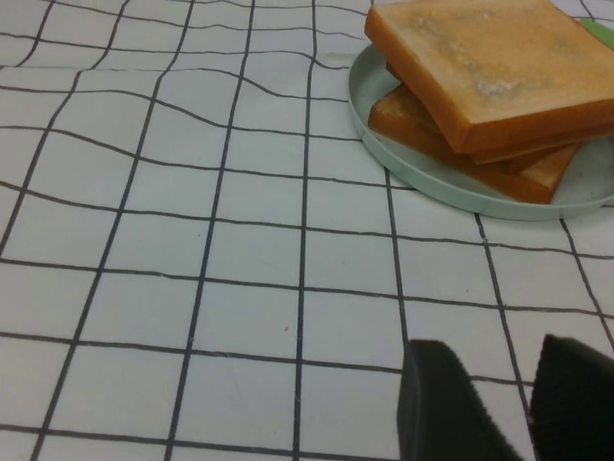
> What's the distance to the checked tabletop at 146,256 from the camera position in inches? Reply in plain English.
Roughly 11 inches.
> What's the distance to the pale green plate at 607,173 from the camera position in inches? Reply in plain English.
Roughly 14 inches.
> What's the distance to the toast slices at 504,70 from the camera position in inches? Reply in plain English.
Roughly 12 inches.
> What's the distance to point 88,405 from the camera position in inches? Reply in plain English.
Roughly 9 inches.
